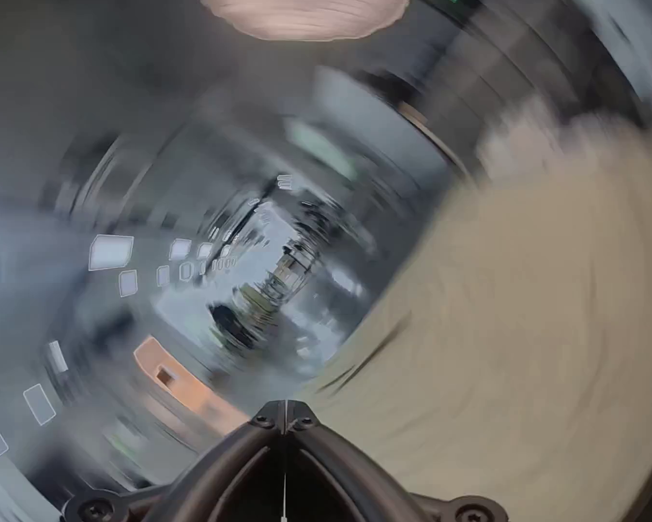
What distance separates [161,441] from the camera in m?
1.908

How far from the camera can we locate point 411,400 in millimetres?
604

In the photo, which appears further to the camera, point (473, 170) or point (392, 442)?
point (473, 170)

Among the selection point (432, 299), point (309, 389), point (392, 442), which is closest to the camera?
point (392, 442)

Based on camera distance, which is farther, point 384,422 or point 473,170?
point 473,170

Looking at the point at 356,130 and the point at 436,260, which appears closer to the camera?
the point at 436,260

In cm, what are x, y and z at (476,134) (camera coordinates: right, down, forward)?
(67.3, -56.3, 103.9)

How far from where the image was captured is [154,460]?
5.454ft

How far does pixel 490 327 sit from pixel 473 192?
847 mm

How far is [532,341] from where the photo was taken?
0.448 metres

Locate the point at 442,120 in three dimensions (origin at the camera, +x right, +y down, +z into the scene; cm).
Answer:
(55.3, -65.7, 112.4)

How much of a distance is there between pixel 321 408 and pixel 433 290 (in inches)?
22.73

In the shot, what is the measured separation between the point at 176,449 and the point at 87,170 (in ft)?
11.696

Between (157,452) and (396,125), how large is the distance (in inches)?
164.37

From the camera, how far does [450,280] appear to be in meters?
0.892

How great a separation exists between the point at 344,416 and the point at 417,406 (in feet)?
0.882

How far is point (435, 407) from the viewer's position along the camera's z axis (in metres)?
0.527

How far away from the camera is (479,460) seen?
33.9 cm

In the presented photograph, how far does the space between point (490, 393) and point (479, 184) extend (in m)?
1.073

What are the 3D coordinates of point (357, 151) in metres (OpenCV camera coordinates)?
(0.520, -1.727, 4.133)

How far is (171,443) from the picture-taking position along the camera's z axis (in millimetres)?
1985

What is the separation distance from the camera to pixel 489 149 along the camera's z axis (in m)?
1.045

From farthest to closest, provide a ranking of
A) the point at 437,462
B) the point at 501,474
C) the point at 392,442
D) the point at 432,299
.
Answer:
the point at 432,299, the point at 392,442, the point at 437,462, the point at 501,474
